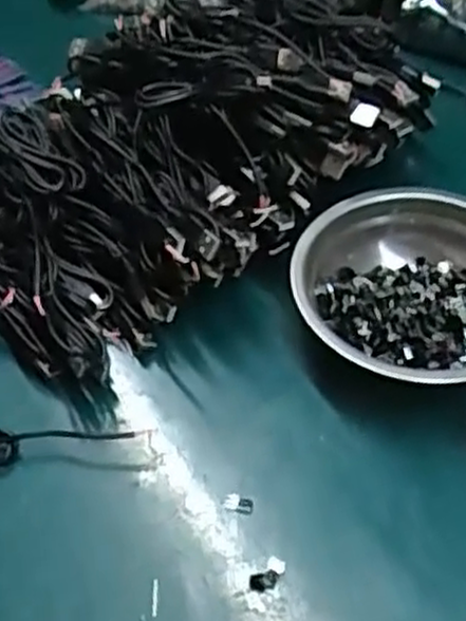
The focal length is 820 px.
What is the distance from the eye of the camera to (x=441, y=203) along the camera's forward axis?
0.47 metres

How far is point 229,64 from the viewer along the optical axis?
46.4 centimetres

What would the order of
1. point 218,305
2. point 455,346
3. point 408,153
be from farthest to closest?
point 408,153, point 218,305, point 455,346

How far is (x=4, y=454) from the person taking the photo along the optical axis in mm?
411

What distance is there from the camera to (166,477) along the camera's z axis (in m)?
0.41

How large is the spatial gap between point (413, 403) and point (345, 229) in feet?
0.37

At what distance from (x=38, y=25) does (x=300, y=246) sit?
0.39 m

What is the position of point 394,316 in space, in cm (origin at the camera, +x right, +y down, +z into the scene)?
(8.6, 0.3, 44.1)

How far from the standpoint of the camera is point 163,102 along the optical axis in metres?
0.46

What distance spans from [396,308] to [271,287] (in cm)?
7.1

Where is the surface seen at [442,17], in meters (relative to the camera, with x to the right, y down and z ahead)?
(0.155, -0.217, 0.599)

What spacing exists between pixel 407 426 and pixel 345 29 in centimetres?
25.5

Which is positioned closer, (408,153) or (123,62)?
(123,62)

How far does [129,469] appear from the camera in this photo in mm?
414

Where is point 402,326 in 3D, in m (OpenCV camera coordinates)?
(0.088, 0.008, 0.432)

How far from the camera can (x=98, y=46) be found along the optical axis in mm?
516

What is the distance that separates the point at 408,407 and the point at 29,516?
19.2cm

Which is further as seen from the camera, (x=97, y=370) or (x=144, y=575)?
(x=97, y=370)

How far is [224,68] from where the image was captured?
460mm

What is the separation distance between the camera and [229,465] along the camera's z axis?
16.03 inches

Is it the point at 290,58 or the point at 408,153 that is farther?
the point at 408,153

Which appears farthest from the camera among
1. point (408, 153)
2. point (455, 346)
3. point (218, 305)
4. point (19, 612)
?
point (408, 153)

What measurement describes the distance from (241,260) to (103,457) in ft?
0.42
